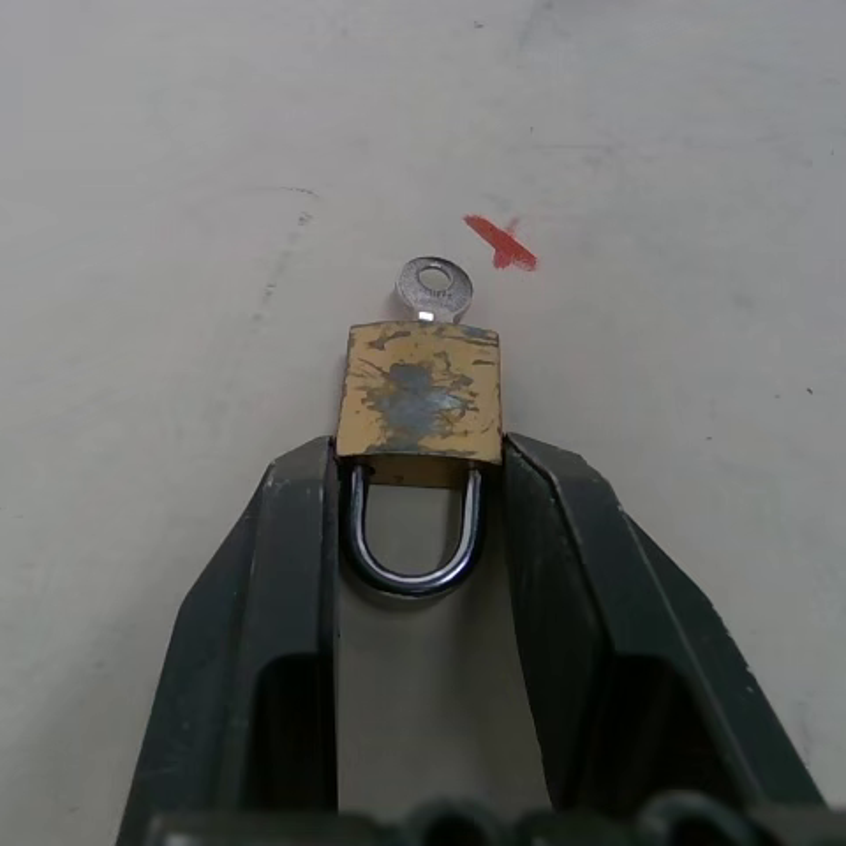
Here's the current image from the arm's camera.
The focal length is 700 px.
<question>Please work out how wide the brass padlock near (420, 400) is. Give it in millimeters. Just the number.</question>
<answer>22</answer>
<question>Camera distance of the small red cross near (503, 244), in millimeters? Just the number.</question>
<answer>119</answer>
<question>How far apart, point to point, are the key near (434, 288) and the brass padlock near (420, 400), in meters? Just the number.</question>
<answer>0.024</answer>
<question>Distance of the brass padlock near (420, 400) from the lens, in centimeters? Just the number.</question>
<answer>9.5</answer>
